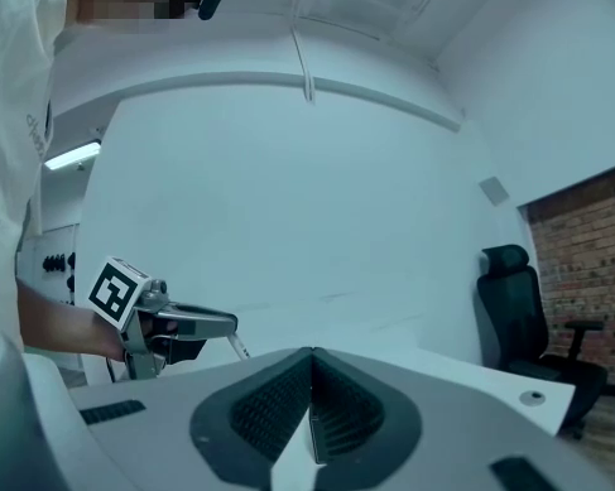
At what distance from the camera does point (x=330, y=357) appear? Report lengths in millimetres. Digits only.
91
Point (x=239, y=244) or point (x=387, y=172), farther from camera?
point (x=387, y=172)
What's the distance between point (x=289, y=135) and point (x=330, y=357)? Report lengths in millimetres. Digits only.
877
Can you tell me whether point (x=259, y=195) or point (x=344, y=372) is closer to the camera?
point (x=344, y=372)
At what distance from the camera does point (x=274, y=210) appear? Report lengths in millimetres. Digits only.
678
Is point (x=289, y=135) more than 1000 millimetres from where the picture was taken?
no
